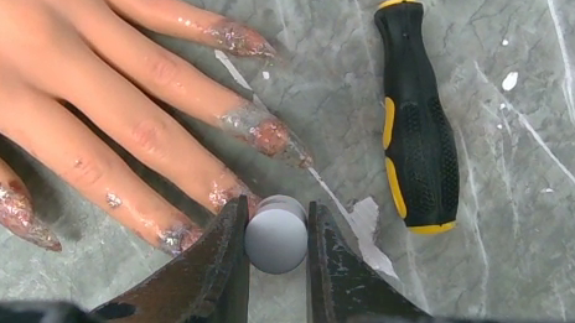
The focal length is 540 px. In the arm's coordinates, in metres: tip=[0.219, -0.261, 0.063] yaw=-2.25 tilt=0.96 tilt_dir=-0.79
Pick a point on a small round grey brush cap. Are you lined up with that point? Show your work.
Small round grey brush cap: pixel (275, 240)
Spot straight below the gripper: (284, 213)
Error right in the picture ≈ -0.005 m
Error up in the picture ≈ -0.005 m
Picture right, in the arm's axes = (cos(yaw), sin(yaw)) = (cos(-2.25), sin(-2.25)) = (-0.628, -0.778)
Picture up, in the arm's axes = (-sin(yaw), cos(yaw)) = (0.778, -0.628)
Move = error right * picture right + error up * picture up = -0.005 * (-0.628, -0.778) + (-0.005) * (0.778, -0.628) = (-0.001, 0.007) m
Goal = tip + move = (0.219, -0.261) + (-0.001, 0.007) = (0.218, -0.254) m
Length of the move = sqrt((-0.001)^2 + 0.007^2) = 0.007 m
Lined up (within 0.02 m)? 0.007 < 0.02, so yes
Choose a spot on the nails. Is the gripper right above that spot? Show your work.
Nails: pixel (272, 135)
Spot straight below the gripper: (284, 213)
Error right in the picture ≈ -0.002 m
Error up in the picture ≈ 0.024 m
Picture right, in the arm's axes = (cos(yaw), sin(yaw)) = (cos(-2.25), sin(-2.25)) = (-0.628, -0.778)
Picture up, in the arm's axes = (-sin(yaw), cos(yaw)) = (0.778, -0.628)
Move = error right * picture right + error up * picture up = -0.002 * (-0.628, -0.778) + 0.024 * (0.778, -0.628) = (0.020, -0.014) m
Goal = tip + move = (0.219, -0.261) + (0.020, -0.014) = (0.239, -0.275) m
Length of the move = sqrt(0.020^2 + (-0.014)^2) = 0.024 m
Lined up (within 0.02 m)? 0.024 >= 0.02, so no
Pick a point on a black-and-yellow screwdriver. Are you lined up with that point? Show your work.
Black-and-yellow screwdriver: pixel (416, 135)
Spot straight below the gripper: (284, 213)
Error right in the picture ≈ 0.048 m
Error up in the picture ≈ 0.025 m
Picture right, in the arm's axes = (cos(yaw), sin(yaw)) = (cos(-2.25), sin(-2.25)) = (-0.628, -0.778)
Picture up, in the arm's axes = (-sin(yaw), cos(yaw)) = (0.778, -0.628)
Move = error right * picture right + error up * picture up = 0.048 * (-0.628, -0.778) + 0.025 * (0.778, -0.628) = (-0.011, -0.053) m
Goal = tip + move = (0.219, -0.261) + (-0.011, -0.053) = (0.208, -0.314) m
Length of the move = sqrt((-0.011)^2 + (-0.053)^2) = 0.054 m
Lined up (within 0.02 m)? 0.054 >= 0.02, so no
